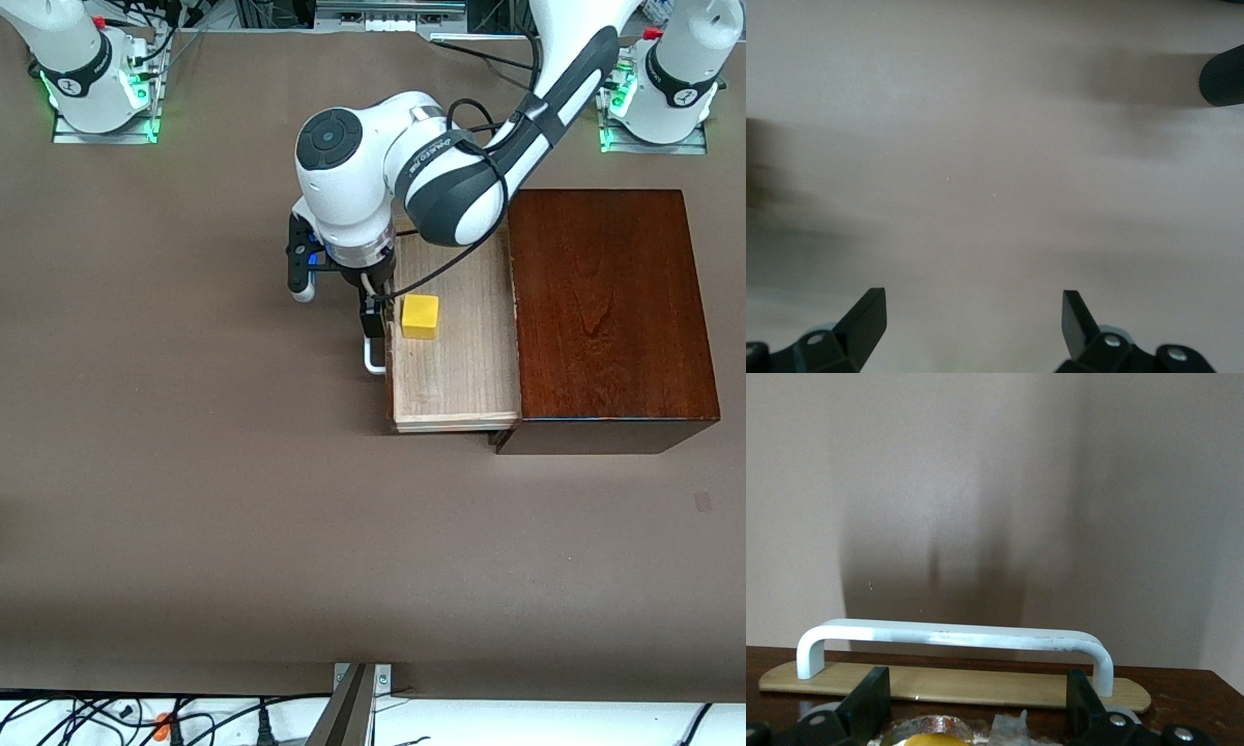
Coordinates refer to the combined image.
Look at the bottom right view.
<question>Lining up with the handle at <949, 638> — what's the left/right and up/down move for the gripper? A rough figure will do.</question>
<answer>Left: 15 millimeters, then up: 22 millimeters.</answer>
